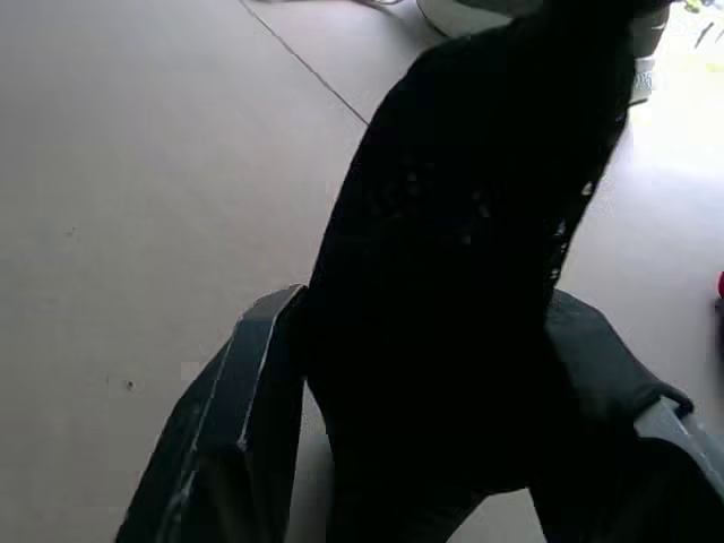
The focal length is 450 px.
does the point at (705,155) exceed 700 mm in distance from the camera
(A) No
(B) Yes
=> (A)
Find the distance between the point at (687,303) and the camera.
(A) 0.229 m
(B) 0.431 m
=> (A)
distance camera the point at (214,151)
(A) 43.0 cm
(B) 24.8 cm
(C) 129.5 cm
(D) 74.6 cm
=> (B)
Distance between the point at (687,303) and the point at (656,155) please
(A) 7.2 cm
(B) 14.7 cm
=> (B)
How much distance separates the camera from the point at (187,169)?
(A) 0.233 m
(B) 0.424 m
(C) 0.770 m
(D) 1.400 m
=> (A)
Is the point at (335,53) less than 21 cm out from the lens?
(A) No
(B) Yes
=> (A)
